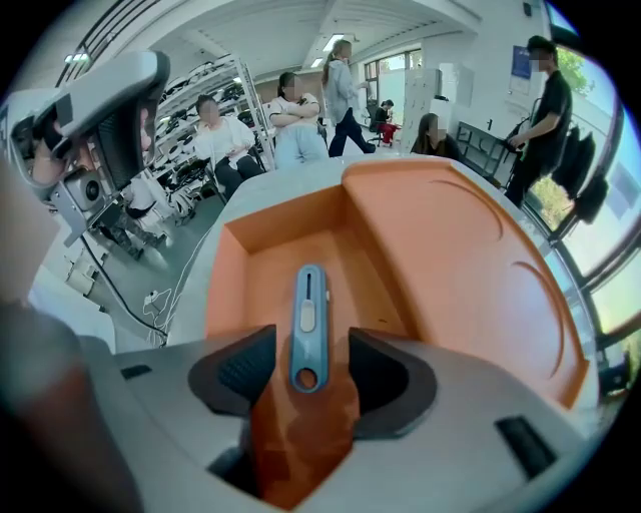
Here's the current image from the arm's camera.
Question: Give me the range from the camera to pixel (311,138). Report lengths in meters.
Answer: 1.042 meters

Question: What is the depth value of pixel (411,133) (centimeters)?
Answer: 221.2 centimeters

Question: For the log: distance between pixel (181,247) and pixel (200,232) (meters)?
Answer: 0.312 meters

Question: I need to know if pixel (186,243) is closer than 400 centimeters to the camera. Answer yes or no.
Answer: yes

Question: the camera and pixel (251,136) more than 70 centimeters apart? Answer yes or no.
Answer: yes

